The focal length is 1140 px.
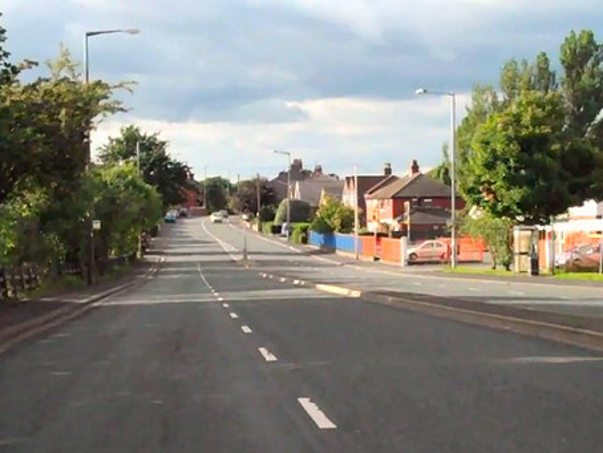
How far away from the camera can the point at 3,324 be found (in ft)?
87.8

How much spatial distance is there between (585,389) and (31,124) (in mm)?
27854

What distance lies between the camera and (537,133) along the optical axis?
2655 inches

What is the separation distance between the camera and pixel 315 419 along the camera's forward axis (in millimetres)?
12041

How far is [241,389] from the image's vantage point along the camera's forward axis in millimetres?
14628

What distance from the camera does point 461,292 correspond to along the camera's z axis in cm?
4074

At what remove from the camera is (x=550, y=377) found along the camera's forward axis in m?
14.9

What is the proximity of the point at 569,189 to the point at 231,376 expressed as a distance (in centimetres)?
5708

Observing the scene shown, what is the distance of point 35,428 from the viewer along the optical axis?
39.3 ft

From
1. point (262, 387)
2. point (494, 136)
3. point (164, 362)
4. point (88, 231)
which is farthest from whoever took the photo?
point (494, 136)

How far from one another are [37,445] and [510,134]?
58982mm

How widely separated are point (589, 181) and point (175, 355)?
54958 mm

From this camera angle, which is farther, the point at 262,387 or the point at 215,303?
the point at 215,303

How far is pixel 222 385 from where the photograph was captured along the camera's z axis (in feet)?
49.6

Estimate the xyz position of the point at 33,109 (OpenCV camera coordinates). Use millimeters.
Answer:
(-8985, -3925, 38841)

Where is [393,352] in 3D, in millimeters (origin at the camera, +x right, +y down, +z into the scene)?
(1530, 2093, 18864)

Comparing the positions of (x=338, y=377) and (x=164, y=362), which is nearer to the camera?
(x=338, y=377)

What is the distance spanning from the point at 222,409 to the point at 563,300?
23.4 metres

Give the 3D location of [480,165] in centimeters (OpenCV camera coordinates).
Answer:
(1083, -371, 6891)

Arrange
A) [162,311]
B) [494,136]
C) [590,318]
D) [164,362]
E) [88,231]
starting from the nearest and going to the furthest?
1. [164,362]
2. [590,318]
3. [162,311]
4. [88,231]
5. [494,136]

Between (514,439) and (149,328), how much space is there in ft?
55.2

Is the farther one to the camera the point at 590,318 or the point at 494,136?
the point at 494,136

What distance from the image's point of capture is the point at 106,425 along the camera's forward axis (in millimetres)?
11975
